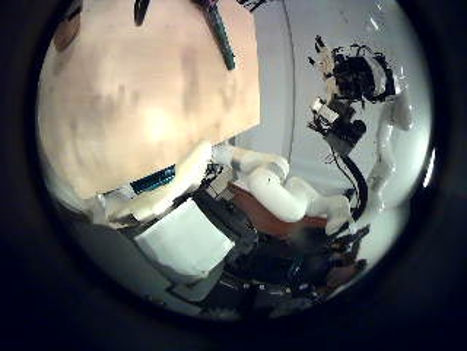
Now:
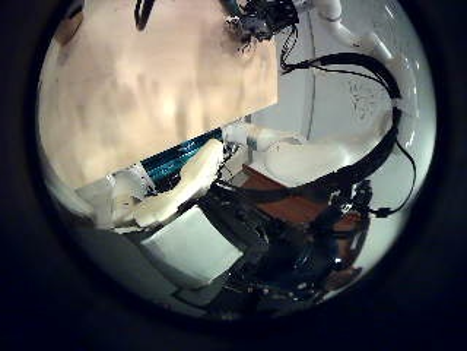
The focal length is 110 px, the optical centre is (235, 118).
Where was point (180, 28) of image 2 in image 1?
[170, 47]
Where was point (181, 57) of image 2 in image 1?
[170, 77]
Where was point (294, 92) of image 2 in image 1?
[275, 109]
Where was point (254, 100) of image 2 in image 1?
[237, 118]
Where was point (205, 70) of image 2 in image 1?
[191, 91]
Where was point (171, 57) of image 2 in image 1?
[160, 76]
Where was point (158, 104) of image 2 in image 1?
[145, 122]
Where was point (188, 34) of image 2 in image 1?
[178, 53]
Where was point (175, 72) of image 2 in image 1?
[163, 91]
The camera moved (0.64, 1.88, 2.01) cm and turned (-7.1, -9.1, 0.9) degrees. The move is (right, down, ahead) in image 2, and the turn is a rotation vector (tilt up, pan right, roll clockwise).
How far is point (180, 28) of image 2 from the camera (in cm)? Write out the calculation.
In image 1: (170, 47)
Lens distortion: too large to triangulate
Depth: about 23.3 cm
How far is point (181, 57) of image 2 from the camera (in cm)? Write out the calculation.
In image 1: (170, 77)
Lens distortion: too large to triangulate
Depth: about 26.2 cm
